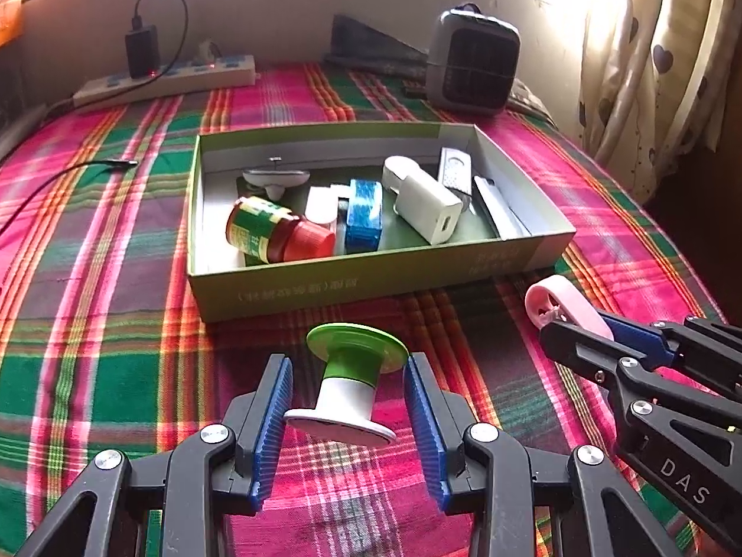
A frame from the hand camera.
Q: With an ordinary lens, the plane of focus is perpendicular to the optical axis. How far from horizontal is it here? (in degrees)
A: 43°
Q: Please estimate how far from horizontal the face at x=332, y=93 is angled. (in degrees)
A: 0°
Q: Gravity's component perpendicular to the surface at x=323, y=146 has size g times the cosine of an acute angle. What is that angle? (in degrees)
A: 79°
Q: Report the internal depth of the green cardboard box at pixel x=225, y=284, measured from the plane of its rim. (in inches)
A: 1.3in
